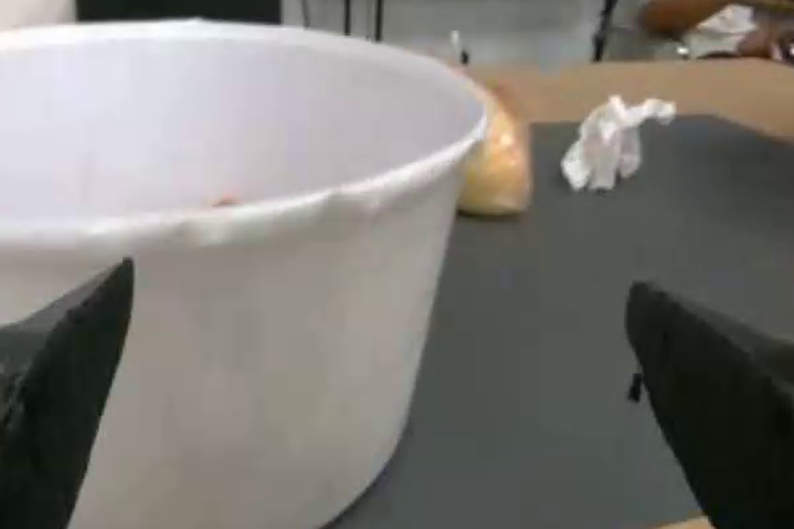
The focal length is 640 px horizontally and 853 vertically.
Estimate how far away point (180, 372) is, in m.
0.17
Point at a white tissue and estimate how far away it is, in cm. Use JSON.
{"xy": [603, 156], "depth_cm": 47.0}
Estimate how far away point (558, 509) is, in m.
0.23
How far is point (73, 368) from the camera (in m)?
0.10
